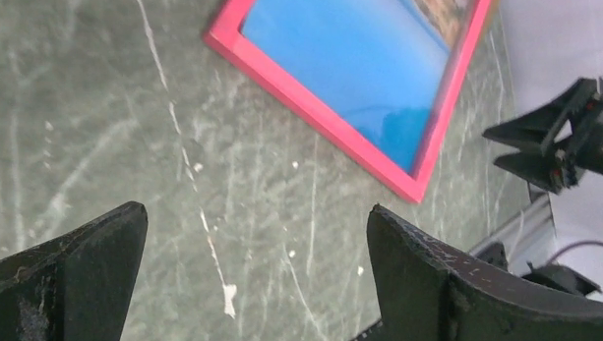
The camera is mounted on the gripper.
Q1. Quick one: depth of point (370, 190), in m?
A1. 0.530 m.

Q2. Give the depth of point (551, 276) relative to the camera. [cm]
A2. 55.4 cm.

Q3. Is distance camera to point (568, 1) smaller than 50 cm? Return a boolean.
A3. False

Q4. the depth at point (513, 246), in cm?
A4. 74.2 cm.

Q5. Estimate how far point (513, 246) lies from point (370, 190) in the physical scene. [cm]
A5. 36.2 cm.

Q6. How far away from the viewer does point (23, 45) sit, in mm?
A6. 299 mm.

